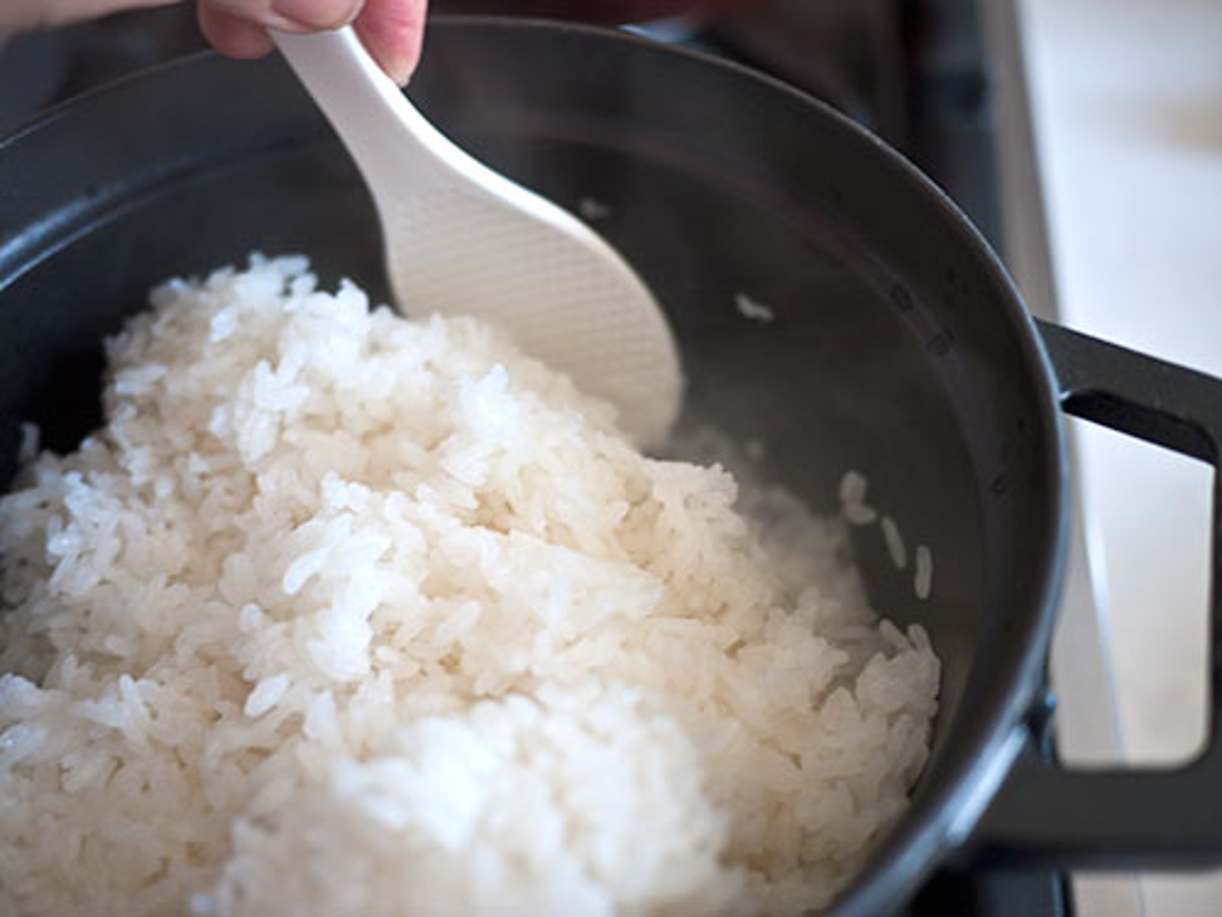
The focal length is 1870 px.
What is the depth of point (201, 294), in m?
0.421
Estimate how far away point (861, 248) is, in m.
0.394
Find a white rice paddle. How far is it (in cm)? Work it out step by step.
Position in the image: (492, 243)
Edges: (277, 37), (673, 414)
Size in the image = sqrt((673 - 277)^2 + (414 - 37)^2) = 547 px
True size ≈ 12.5 cm
Depth = focal length * true size / size in the image = 1870 * 12.5 / 547 = 42.7 cm
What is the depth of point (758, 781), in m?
0.364
